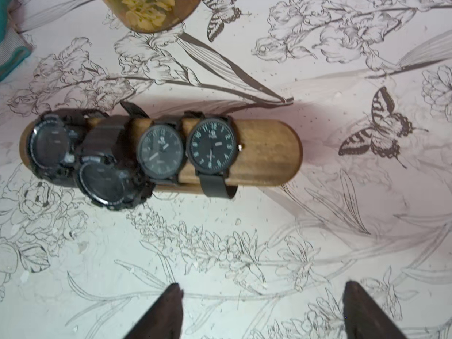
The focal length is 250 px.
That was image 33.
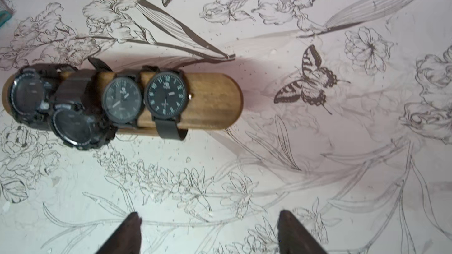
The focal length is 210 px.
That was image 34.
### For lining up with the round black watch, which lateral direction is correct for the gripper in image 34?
left

